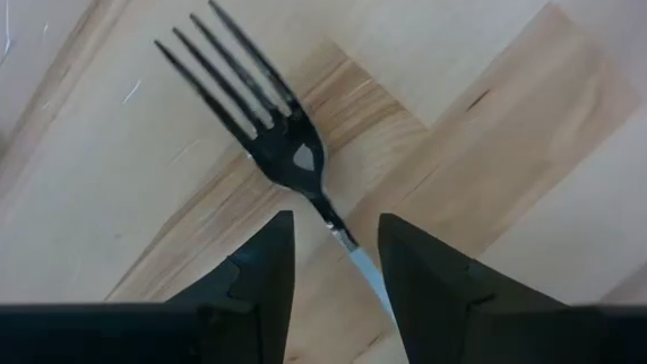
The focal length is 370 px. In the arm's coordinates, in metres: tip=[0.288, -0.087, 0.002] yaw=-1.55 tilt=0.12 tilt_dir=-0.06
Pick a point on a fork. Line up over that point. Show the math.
Fork: pixel (276, 147)
Spot straight below the gripper: (334, 215)
Error right in the image ≈ -0.019 m
Error up in the image ≈ 0.022 m
Image right, in the arm's axes = (cos(yaw), sin(yaw)) = (cos(-1.55), sin(-1.55)) = (0.021, -1.000)
Image up, in the arm's axes = (-sin(yaw), cos(yaw)) = (1.000, 0.021)
Move = error right × image right + error up × image up = -0.019 × (0.021, -1.000) + 0.022 × (1.000, 0.021) = (0.022, 0.019) m
New position = tip + move = (0.288, -0.087) + (0.022, 0.019) = (0.310, -0.068) m
Distance to move = √(0.022² + 0.019²) = 0.029 m
Lined up already (within 0.02 m)? 0.029 ≥ 0.02, so no
